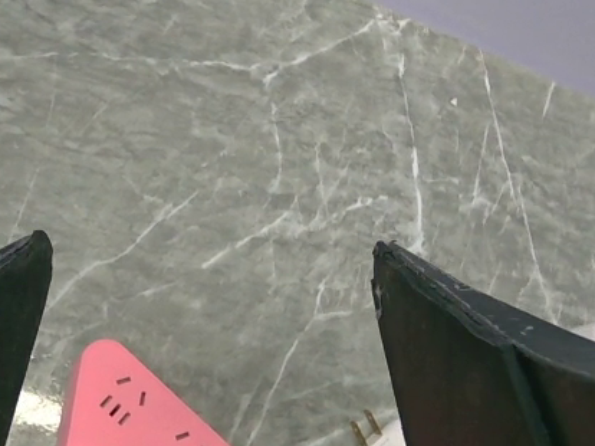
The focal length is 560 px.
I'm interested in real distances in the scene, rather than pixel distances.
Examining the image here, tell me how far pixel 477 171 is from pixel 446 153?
3.3 cm

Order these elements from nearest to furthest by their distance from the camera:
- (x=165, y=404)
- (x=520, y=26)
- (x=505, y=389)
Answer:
1. (x=505, y=389)
2. (x=165, y=404)
3. (x=520, y=26)

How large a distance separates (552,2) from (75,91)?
454 millimetres

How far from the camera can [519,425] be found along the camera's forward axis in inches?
3.06

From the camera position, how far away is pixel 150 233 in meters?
0.367

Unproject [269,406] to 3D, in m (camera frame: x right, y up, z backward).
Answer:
(-0.018, -0.112, -0.352)

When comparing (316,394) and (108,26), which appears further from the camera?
(108,26)

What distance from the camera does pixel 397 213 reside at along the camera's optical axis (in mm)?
459

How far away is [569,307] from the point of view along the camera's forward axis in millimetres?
489

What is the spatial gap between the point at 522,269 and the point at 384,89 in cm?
19.3

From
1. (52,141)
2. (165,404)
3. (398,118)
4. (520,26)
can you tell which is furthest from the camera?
(520,26)

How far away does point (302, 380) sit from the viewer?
1.206ft

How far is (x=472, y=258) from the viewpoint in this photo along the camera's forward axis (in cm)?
47.0

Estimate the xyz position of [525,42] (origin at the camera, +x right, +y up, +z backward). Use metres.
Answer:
(0.234, 0.187, -0.597)

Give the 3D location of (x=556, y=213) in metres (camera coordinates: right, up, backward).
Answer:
(0.231, 0.009, -0.534)

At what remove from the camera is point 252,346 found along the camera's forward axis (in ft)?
1.193

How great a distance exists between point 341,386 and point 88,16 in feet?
1.102

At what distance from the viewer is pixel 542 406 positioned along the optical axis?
0.238 ft

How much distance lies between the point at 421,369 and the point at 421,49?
0.503 meters

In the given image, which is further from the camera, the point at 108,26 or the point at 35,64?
the point at 108,26

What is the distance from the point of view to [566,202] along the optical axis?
54.6 centimetres

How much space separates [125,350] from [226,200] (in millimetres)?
138

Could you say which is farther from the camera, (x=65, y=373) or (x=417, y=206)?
(x=417, y=206)
